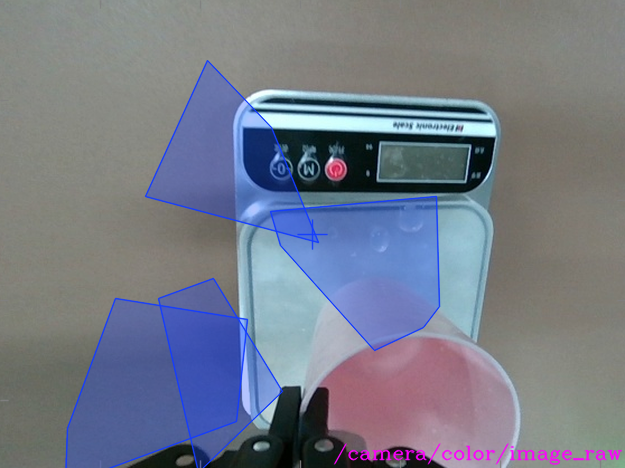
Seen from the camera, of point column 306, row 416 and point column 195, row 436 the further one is point column 195, row 436.
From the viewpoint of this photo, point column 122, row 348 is 27.2 cm away.
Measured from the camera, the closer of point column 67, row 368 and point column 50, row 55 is point column 50, row 55.
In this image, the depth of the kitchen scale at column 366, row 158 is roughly 23.8 cm.
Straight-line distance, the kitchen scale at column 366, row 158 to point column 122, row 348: 18.9 cm.
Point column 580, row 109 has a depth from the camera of 27.1 cm.
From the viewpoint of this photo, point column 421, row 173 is 24.7 cm away.
